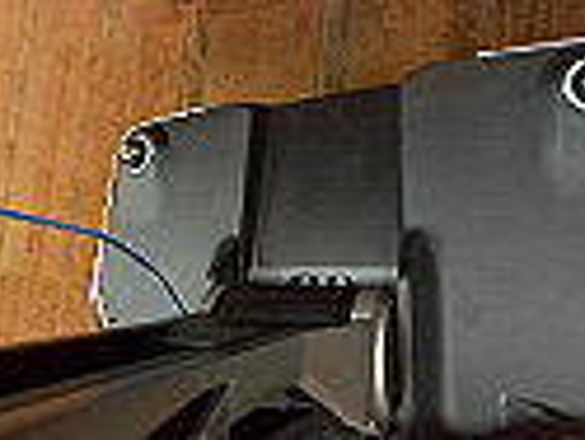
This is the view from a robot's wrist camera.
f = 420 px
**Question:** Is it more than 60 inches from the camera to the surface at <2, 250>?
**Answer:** No.

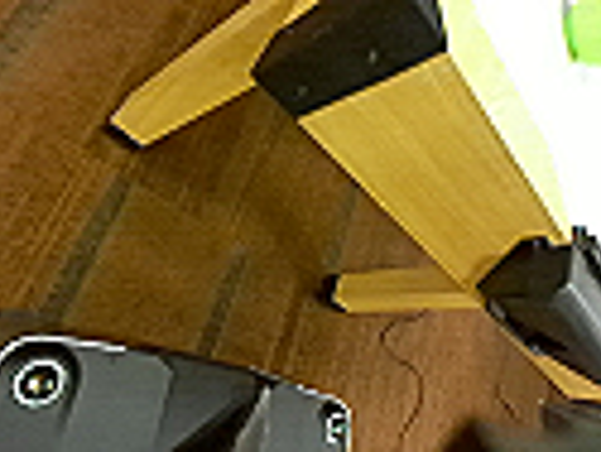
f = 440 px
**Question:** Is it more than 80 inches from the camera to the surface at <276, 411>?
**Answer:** No.

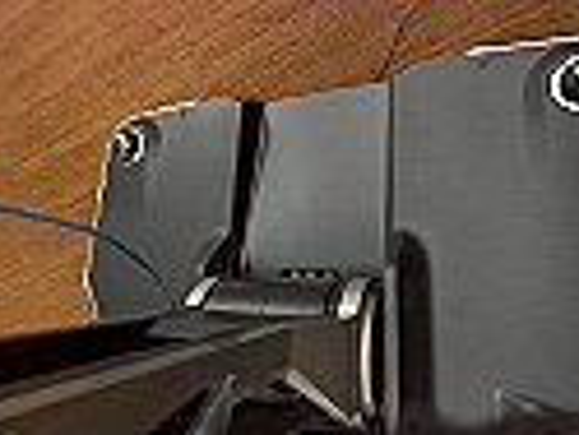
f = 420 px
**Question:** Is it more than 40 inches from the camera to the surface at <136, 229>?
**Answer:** No.

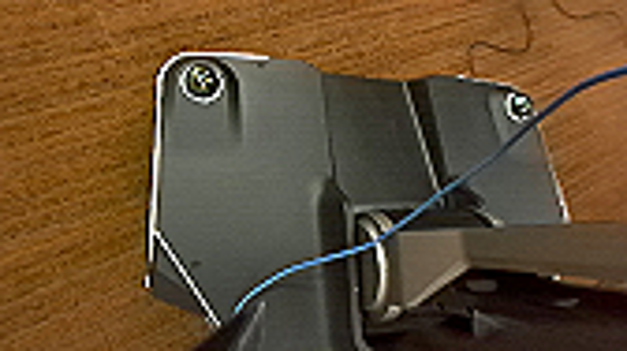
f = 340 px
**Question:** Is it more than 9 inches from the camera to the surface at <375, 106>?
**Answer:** Yes.

